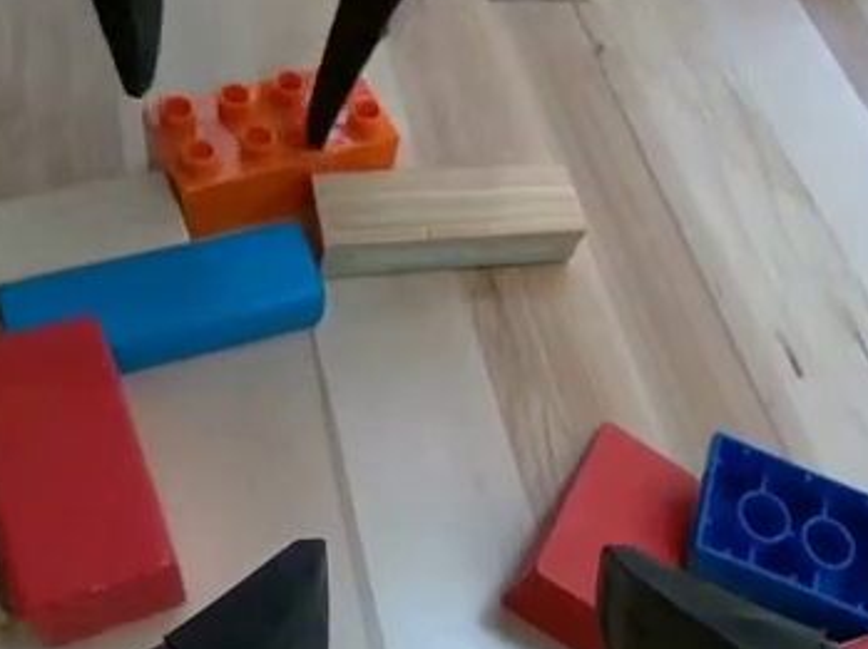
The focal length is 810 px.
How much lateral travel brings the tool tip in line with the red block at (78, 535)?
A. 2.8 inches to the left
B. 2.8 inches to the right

A

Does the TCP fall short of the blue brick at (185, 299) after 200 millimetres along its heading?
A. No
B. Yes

A

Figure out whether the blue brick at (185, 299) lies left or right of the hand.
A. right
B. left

B

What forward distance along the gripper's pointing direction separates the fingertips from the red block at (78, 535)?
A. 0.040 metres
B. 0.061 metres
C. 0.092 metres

A

